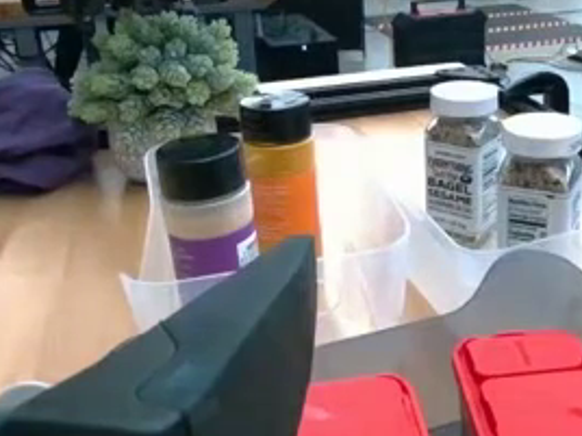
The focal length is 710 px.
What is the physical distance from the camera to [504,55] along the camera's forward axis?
13.206ft

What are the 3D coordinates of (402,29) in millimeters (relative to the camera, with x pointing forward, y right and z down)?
(3626, 594, -1000)

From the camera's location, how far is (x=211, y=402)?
0.067m

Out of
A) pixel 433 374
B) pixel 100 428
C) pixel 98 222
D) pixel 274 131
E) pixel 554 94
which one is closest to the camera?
pixel 100 428

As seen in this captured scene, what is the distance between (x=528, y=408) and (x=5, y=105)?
606 mm

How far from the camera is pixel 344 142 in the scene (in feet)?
2.316

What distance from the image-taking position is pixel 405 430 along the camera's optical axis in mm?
215

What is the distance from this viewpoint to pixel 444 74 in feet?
2.818

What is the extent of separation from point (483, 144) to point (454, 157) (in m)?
0.021

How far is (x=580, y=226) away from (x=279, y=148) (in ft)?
0.632

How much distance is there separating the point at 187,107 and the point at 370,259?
323 mm

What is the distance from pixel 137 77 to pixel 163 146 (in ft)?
0.780

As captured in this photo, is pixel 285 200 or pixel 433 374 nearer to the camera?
pixel 433 374

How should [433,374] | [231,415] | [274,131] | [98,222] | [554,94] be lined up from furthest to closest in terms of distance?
[554,94], [98,222], [274,131], [433,374], [231,415]

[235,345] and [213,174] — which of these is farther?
[213,174]

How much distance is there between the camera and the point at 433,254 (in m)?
0.384

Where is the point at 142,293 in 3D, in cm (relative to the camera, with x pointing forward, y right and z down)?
(34.3, -6.7, 3.4)

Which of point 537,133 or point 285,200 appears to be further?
point 285,200

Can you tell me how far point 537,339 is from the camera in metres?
0.248

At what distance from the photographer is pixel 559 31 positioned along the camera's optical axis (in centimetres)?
395.3

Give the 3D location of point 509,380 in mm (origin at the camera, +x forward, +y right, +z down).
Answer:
(230, 72, 53)

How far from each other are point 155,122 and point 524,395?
0.467 metres

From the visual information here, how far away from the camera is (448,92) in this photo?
0.466 meters
